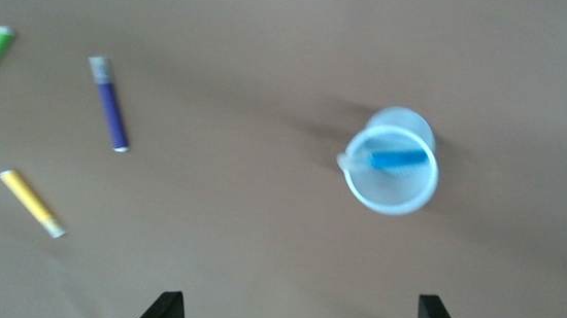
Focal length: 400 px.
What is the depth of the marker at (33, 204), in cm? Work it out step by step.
True size ≈ 13.4 cm
Edges: (5, 171), (60, 236)
Size in the image = √((60 - 5)² + (236 - 171)²) = 85 px
Depth = focal length × true size / size in the image = 400 × 13.4 / 85 = 63.1 cm
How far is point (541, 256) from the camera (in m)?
0.479
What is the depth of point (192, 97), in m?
0.521
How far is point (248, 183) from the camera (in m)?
0.544
